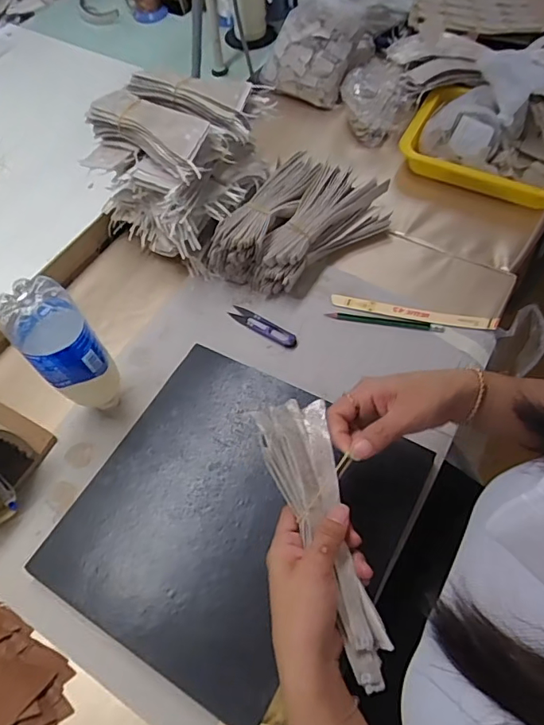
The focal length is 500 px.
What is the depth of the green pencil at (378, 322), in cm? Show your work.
Opposite edges: (326, 315), (443, 328)
Real span parallel to the image plane ~ 15.0 cm
Apparent span = sqrt((443 - 326)**2 + (328 - 315)**2) = 118 px
Depth = focal length * real span / apparent span = 500 * 15.0 / 118 = 63.6 cm
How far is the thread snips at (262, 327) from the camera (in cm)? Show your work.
Opposite edges: (230, 312), (295, 347)
Real span parallel to the image plane ~ 9.6 cm
Apparent span = sqrt((295 - 230)**2 + (347 - 312)**2) = 74 px
Depth = focal length * real span / apparent span = 500 * 9.6 / 74 = 64.9 cm
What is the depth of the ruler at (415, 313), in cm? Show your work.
Opposite edges: (331, 301), (497, 326)
Real span parallel to the image plane ~ 21.4 cm
Apparent span = sqrt((497 - 331)**2 + (326 - 301)**2) = 168 px
Depth = focal length * real span / apparent span = 500 * 21.4 / 168 = 63.7 cm
